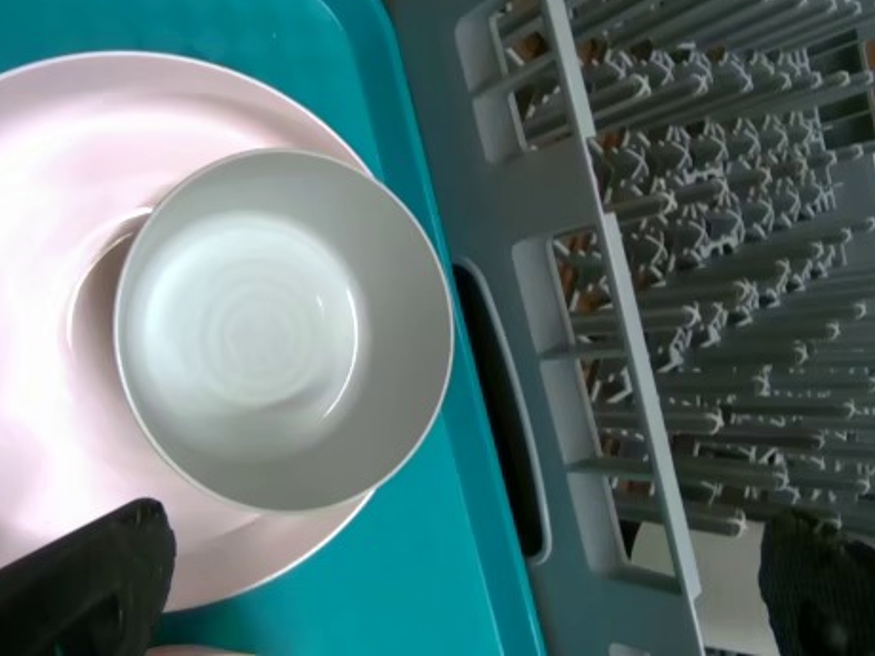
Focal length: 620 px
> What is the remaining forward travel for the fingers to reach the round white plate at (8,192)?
11.6 cm.
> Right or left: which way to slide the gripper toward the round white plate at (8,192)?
Left.
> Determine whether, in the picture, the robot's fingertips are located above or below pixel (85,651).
Above.
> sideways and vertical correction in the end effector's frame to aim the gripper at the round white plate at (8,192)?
14.2 cm left, 2.3 cm up.
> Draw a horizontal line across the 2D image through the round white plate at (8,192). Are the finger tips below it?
Yes.
